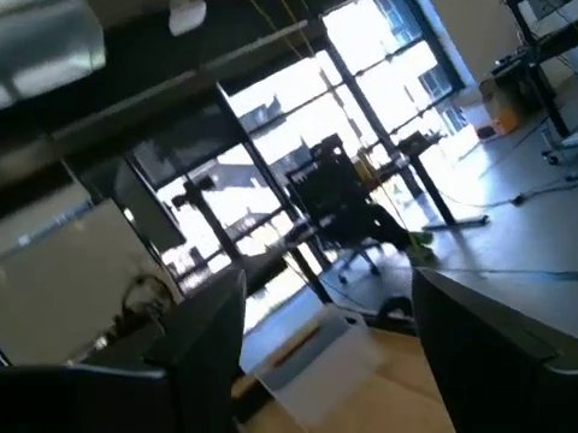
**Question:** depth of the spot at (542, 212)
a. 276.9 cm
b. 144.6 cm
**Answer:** a

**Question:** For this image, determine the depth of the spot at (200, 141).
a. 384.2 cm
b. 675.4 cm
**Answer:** a

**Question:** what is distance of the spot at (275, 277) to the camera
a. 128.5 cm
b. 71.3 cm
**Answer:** a

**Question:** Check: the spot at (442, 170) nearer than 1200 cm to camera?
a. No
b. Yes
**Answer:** b

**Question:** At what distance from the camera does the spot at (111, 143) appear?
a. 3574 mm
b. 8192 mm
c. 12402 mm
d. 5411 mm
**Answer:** a

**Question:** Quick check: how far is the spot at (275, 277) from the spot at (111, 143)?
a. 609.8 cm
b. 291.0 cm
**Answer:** b

